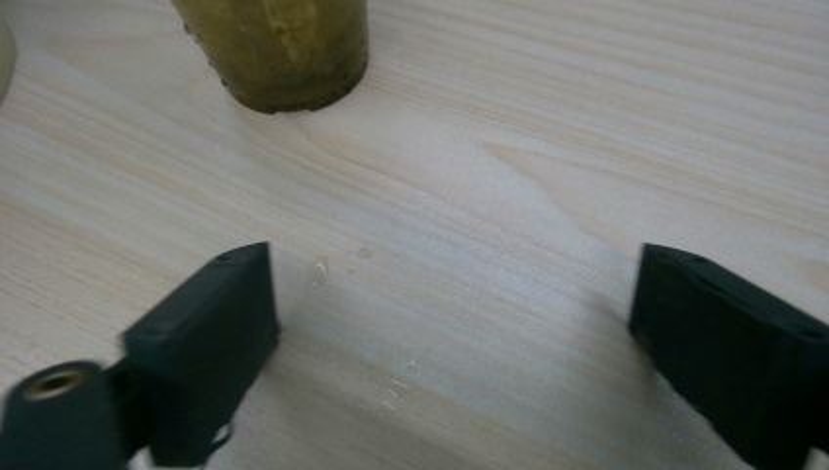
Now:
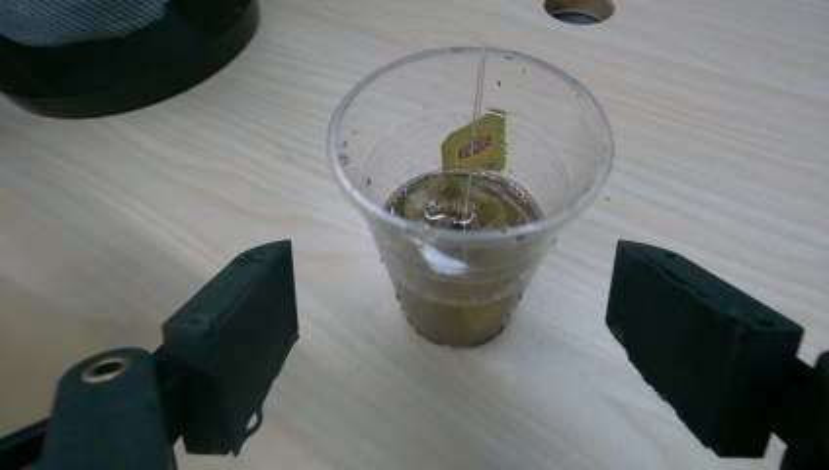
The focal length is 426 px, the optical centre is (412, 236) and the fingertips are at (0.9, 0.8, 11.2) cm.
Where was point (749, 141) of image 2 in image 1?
out of view
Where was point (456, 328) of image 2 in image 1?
[274, 60]
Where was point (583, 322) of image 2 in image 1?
[454, 74]
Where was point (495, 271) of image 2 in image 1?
out of view
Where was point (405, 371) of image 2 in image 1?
[224, 145]
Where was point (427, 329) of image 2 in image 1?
[249, 93]
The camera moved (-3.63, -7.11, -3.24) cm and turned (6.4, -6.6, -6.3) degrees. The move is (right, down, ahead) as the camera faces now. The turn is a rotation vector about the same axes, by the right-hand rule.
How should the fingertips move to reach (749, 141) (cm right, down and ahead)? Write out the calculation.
Match in image 1: out of view, so can't triangulate
Estimated depth ≈ 22.6 cm
Right of the camera ≈ 18.1 cm
Down from the camera ≈ -5.1 cm
Offset = (right, down, depth) - fingertips = (18.1, -5.1, 22.6) - (0.9, 0.8, 11.2) = (17.2, -5.9, 11.4) cm
Would the fingertips close on that exact spot? no
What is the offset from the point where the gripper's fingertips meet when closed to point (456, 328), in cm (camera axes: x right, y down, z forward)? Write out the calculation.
Match in image 1: (274, 60)
Lens distortion: small
With the camera's turn undone = (274, 60) rotated by (-6.4, 6.6, 6.3) degrees = (347, 107)
Shift in y = 107 - 328 = -221 px
Pixels from centre = 107 - 236 = -129 px
Depth = (focal length * move down - pixels from centre * move ahead) / shift = (426 * (-7.11) - (-129) * (-3.24)) / (-221) = (-3028.86 - 417.96) / (-221) = -3446.82 / (-221) = 15.6 cm
Right of the camera = (x - centre x) * depth / focal length = (456 - 412) * 15.6 / 426 = 1.6 cm
Down from the camera = (y - centre y) * depth / focal length = (328 - 236) * 15.6 / 426 = 3.4 cm
Offset = (right, down, depth) - fingertips = (1.6, 3.4, 15.6) - (0.9, 0.8, 11.2) = (0.7, 2.6, 4.4) cm
Would the fingertips close on that exact spot? no
